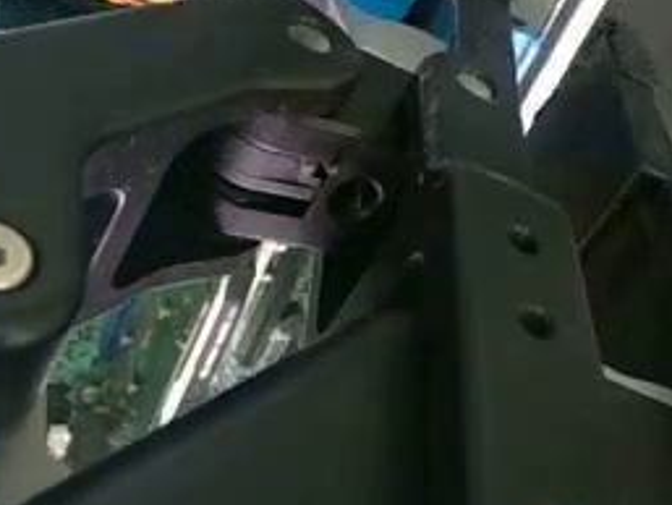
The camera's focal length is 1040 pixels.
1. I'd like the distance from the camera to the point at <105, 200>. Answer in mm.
Its depth is about 90 millimetres.
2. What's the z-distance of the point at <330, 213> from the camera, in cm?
About 11.2 centimetres from the camera.
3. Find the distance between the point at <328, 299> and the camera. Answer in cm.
The camera is 11.3 centimetres from the point at <328, 299>.
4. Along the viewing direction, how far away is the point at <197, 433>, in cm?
About 7.1 centimetres from the camera.
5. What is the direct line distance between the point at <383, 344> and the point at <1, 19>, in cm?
Close to 26.6 centimetres.
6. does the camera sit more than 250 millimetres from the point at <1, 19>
yes
